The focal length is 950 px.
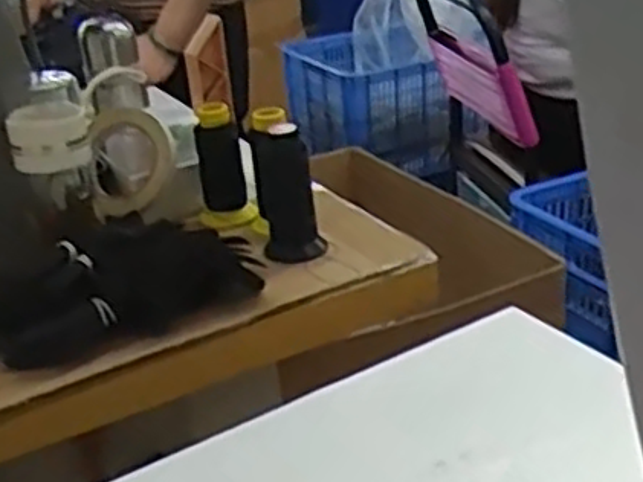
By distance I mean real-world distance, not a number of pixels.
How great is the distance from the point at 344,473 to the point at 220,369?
0.735 ft

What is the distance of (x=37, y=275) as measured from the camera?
0.783 metres

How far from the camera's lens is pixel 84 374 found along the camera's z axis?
740 millimetres

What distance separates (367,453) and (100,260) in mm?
280

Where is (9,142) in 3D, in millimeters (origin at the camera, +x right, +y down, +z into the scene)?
(-248, -78, 770)

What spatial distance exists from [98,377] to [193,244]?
134 millimetres

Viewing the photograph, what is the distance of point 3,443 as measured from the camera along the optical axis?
718 mm

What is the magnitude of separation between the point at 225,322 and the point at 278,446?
176 millimetres

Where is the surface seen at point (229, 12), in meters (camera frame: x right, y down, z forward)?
(-0.135, -0.336, 1.419)

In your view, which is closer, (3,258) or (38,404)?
(38,404)

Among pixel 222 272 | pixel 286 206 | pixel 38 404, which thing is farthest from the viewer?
pixel 286 206

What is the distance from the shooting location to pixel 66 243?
76.7 centimetres

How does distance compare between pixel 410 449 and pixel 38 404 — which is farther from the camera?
pixel 38 404

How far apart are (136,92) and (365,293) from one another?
0.326m

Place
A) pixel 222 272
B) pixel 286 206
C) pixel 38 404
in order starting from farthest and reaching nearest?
pixel 286 206 > pixel 222 272 > pixel 38 404

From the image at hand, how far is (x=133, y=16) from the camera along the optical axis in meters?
1.364

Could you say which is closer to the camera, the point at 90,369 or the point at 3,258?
the point at 90,369

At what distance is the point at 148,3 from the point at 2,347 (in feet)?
2.454

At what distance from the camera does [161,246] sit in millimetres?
786

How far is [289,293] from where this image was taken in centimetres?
82.9

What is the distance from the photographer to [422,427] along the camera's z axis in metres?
0.661

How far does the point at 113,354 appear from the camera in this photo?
0.752 m

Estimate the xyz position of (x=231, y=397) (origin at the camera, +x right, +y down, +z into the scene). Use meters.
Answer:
(-0.079, 0.138, 0.831)
